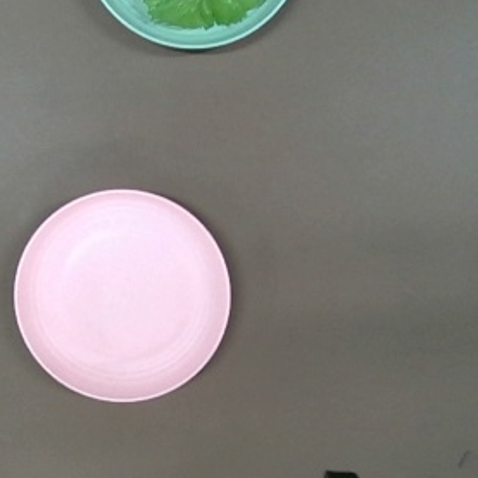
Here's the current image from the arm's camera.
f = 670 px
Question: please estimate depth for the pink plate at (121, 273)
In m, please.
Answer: about 0.636 m

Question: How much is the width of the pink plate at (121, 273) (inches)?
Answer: about 7.8 in

